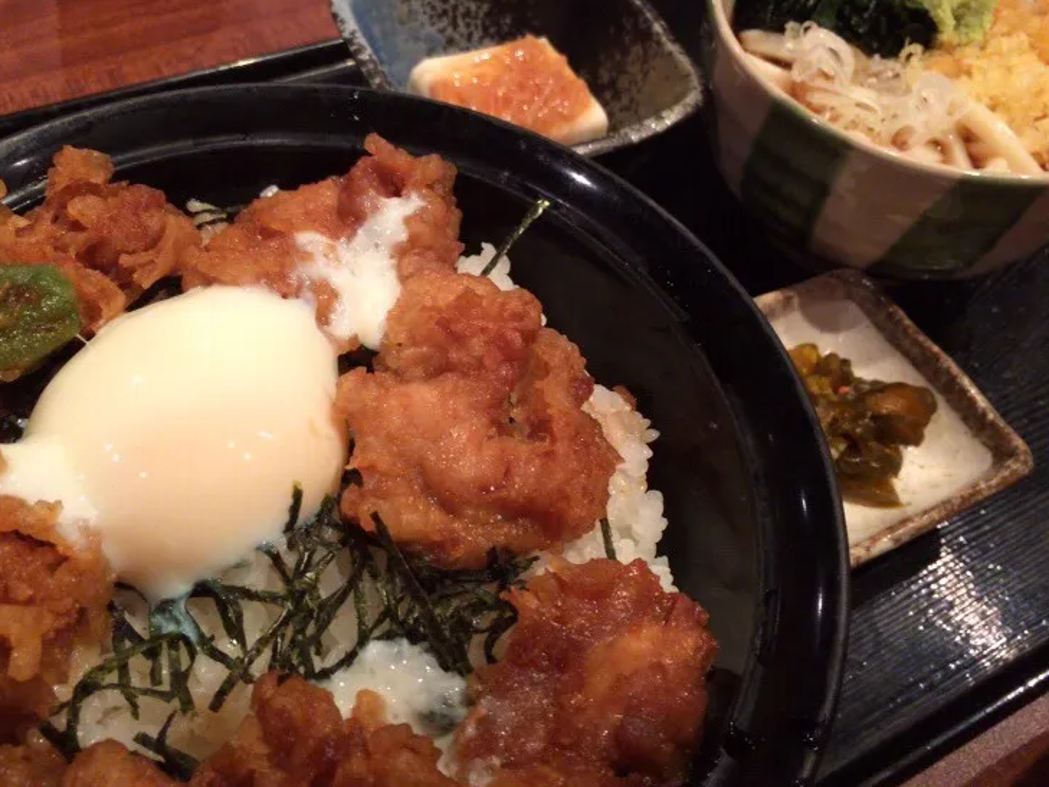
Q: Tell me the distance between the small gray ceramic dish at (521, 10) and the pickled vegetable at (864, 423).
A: Approximately 15.3cm.
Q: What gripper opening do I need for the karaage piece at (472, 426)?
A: Approximately 4.8cm.
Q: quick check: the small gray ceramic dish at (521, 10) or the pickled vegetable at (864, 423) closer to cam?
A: The pickled vegetable.
